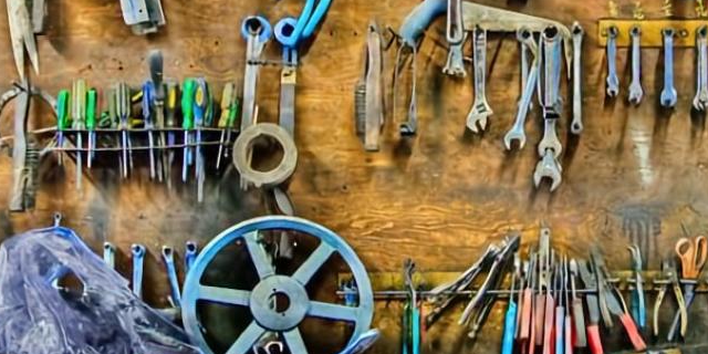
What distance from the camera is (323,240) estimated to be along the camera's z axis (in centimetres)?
217

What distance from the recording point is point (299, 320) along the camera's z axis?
216 cm

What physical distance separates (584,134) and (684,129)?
0.85 feet

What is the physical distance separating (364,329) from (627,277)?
0.70 m

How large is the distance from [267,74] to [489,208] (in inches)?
27.0

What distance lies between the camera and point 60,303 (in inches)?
80.8

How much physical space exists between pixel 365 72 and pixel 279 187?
38cm

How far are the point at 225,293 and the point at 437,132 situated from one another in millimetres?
688

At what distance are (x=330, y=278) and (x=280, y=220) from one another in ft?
0.80

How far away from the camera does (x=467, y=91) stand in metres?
2.28

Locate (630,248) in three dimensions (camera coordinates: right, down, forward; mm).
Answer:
(723, 186, 2275)

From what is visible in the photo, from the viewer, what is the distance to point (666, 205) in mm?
2277

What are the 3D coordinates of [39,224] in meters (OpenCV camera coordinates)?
(-0.84, 0.12, 2.34)

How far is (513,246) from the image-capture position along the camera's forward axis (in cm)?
228

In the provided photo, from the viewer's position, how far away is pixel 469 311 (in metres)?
2.26

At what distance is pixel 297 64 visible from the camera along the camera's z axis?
2289 mm

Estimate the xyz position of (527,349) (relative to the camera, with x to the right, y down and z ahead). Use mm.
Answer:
(444, 440, 2241)

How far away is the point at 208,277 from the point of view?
2.28 m
